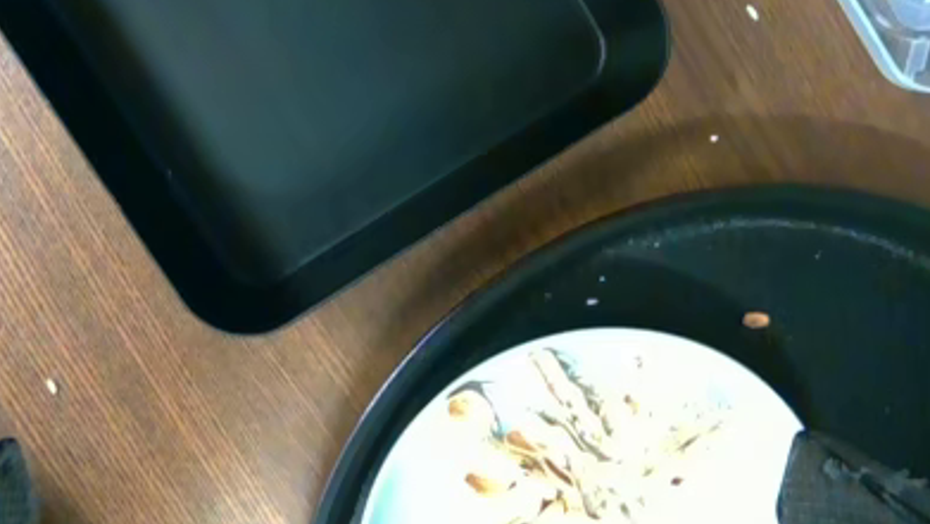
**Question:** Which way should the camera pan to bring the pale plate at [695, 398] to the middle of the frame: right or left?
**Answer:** Right

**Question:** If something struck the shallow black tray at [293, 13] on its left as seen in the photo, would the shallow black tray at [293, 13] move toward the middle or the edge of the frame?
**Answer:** The middle

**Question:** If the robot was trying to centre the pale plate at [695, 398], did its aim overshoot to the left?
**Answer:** Yes

